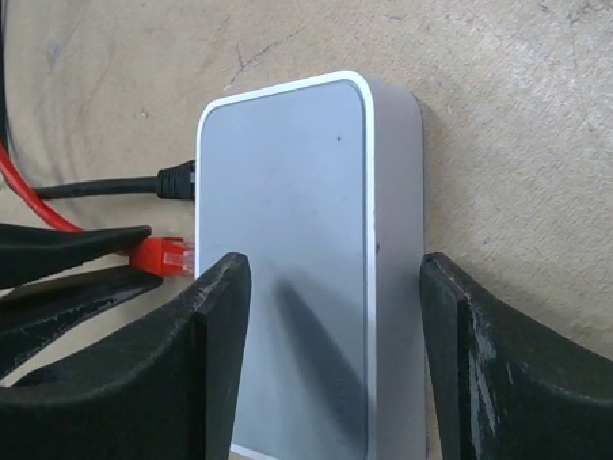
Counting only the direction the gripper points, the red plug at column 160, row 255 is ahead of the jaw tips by 44mm.
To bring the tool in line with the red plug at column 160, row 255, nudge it left.
